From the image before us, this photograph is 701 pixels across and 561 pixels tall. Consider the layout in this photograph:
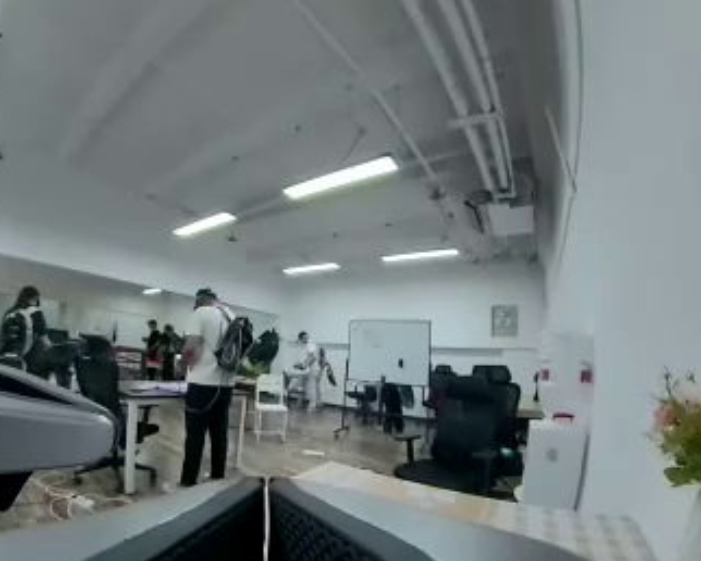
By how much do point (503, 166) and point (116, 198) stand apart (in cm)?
535.0

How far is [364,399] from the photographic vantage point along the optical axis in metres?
5.585

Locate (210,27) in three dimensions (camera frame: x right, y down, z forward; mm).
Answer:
(-1050, -2161, 2223)

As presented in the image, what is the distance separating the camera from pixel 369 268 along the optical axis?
596.7 centimetres

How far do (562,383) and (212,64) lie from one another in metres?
3.580

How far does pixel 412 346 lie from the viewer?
4.518 metres

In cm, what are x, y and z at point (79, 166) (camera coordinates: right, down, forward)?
(-388.1, -182.7, 370.2)

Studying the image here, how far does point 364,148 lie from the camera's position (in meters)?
3.798

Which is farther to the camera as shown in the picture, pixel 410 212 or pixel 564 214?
pixel 410 212

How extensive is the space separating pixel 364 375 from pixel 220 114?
3862 millimetres

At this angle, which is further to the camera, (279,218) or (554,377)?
(279,218)

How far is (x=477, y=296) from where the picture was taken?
5.688m

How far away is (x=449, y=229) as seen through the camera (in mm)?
5642

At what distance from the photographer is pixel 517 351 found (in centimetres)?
531.8

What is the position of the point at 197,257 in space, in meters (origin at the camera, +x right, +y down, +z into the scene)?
(-2.710, -0.450, 5.403)

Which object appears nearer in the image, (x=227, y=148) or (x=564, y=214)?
(x=564, y=214)

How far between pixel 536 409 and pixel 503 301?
9.374 ft

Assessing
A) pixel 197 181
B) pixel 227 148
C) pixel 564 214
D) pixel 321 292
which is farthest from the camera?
pixel 321 292

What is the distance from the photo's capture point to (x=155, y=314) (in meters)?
4.909

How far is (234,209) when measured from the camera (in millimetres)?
5199

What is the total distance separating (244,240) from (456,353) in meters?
4.313

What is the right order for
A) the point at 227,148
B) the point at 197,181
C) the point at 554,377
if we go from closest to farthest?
the point at 554,377, the point at 227,148, the point at 197,181

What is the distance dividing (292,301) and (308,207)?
165.8 centimetres
